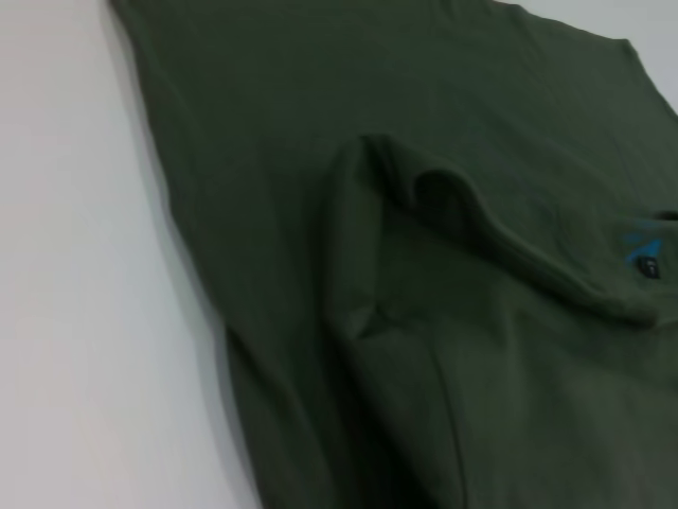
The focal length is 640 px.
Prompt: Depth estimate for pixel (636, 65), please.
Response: Maybe 58.1cm.

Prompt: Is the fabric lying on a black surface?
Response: No, the surface under the fabric is white.

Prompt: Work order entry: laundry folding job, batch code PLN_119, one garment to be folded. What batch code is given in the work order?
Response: PLN_119

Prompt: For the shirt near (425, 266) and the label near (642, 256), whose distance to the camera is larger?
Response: It would be the label.

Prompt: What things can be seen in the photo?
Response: Dark green garment, white surface, small blue-and-black mark

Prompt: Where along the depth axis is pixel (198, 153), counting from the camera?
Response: It's roughly 26.5cm from the lens.

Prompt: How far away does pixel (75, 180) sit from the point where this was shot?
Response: 23.0cm from the camera.

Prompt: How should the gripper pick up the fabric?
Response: Gently pinch a raised fold and lift slowly

